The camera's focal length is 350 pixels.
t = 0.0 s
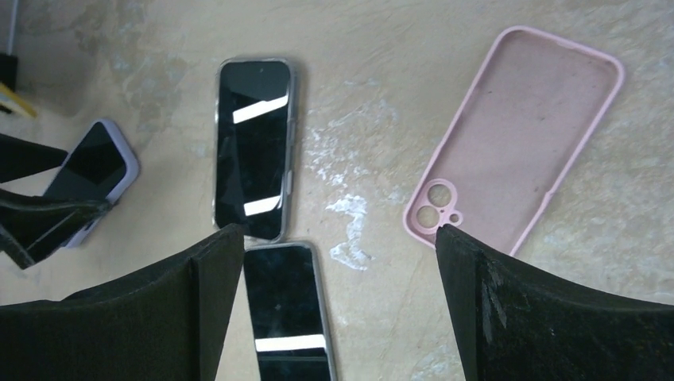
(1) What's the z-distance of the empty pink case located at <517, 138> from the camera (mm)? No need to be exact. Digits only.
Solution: 224
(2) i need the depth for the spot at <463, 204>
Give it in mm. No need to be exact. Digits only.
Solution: 239
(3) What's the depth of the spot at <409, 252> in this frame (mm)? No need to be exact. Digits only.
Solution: 256
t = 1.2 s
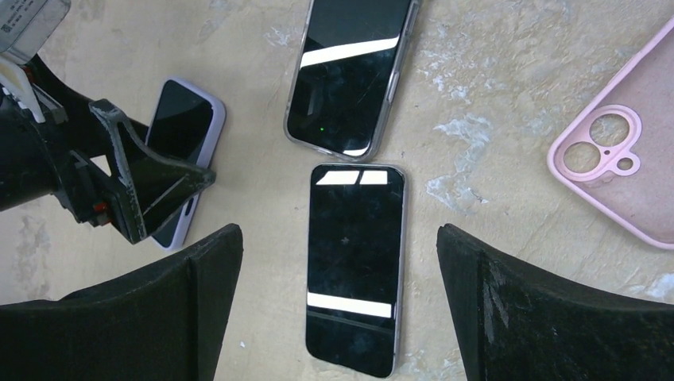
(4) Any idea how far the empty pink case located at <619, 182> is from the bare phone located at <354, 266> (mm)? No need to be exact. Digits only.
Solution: 158
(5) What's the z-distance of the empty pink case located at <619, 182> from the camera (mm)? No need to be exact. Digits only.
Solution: 174
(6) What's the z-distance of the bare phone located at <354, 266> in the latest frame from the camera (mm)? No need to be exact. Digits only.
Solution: 238
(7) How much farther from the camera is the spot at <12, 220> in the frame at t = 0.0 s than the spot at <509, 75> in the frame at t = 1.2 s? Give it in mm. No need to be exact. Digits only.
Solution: 77
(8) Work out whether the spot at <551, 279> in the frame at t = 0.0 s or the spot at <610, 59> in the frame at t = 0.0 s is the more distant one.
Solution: spot at <610, 59> in the frame at t = 0.0 s
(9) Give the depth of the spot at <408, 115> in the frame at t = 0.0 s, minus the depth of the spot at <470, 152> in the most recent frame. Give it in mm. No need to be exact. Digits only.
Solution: 42
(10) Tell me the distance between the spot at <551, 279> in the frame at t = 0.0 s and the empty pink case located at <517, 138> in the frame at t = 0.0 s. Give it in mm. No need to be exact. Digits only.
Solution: 161
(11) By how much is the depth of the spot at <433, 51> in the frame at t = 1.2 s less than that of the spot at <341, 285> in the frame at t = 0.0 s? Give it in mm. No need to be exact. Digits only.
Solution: 67
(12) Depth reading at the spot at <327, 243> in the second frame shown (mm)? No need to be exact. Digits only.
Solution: 247
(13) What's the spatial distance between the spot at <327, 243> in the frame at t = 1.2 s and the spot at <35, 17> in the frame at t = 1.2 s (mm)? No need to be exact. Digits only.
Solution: 201
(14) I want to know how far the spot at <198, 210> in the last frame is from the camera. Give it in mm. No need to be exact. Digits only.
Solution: 315
